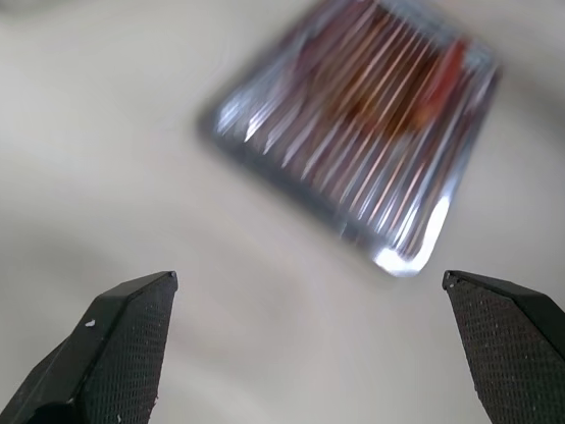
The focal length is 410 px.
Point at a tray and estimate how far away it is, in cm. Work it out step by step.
Position in the image: (357, 153)
Endpoints: (278, 41), (460, 177)
Span in pixels = √((460 − 278)² + (177 − 41)²) = 227 px
Physical span ≈ 14.3 cm
Distance = focal length × physical span / span in pixels = 410 × 14.3 / 227 = 25.8 cm
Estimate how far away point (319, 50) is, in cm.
26.0
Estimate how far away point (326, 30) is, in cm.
27.0
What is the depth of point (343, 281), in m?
0.199
